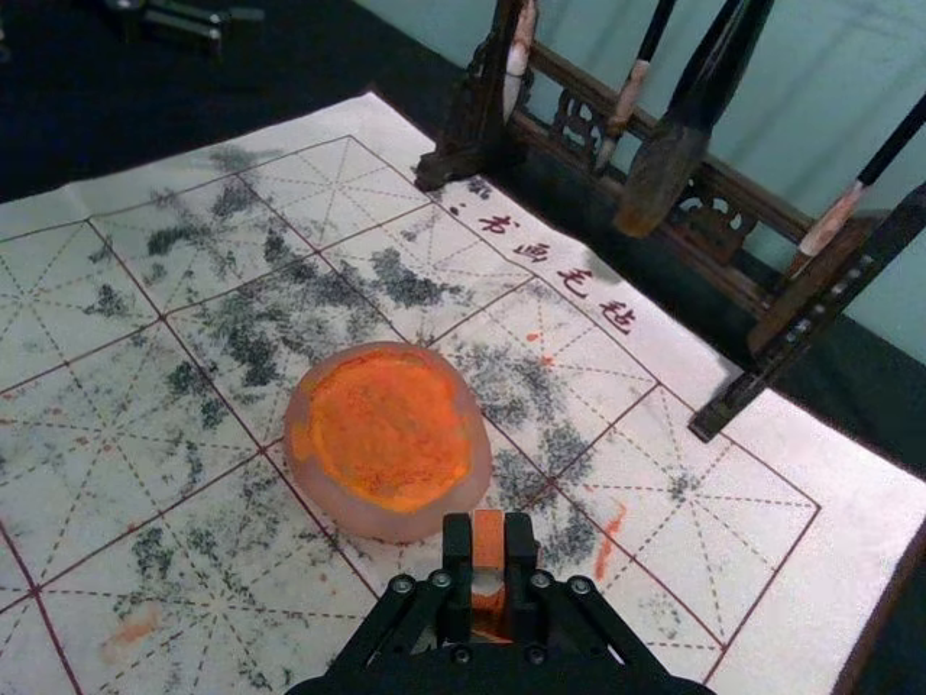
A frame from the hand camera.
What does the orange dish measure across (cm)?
9.0 centimetres
